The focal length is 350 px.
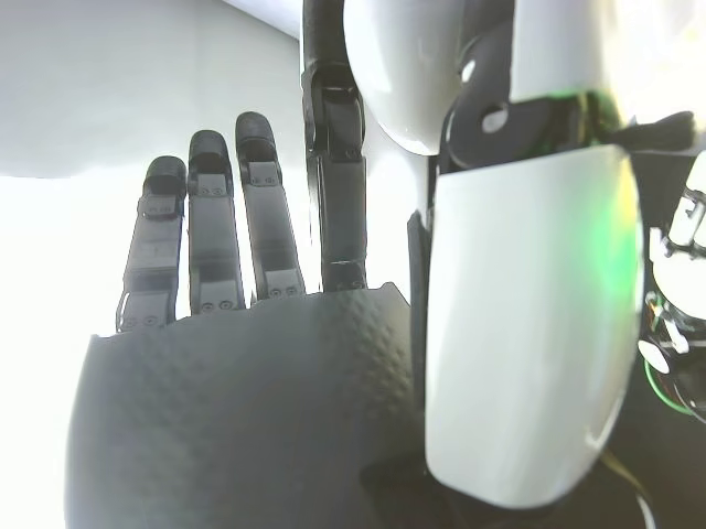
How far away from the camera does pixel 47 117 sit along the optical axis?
209mm

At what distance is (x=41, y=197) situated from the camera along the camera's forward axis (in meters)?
0.212

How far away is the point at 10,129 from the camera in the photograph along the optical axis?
19.6 cm

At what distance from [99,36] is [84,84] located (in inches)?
1.39

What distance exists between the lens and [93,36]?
0.220 meters

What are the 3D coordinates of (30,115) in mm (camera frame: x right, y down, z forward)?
(-200, -104, 202)

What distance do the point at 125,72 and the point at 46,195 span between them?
0.102 meters

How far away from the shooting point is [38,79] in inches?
7.97

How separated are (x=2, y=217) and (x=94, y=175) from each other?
0.059m

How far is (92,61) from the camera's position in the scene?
22.1 centimetres

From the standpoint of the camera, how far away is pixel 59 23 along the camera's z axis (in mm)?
206

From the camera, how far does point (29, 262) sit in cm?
21.2

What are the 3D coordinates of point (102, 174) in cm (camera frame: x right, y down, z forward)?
(-17.5, -7.6, 23.5)

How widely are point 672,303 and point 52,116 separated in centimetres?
64.7

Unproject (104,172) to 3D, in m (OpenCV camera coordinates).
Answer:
(-0.174, -0.078, 0.236)

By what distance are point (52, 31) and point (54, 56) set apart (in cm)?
1.5

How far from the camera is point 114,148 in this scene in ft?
0.781
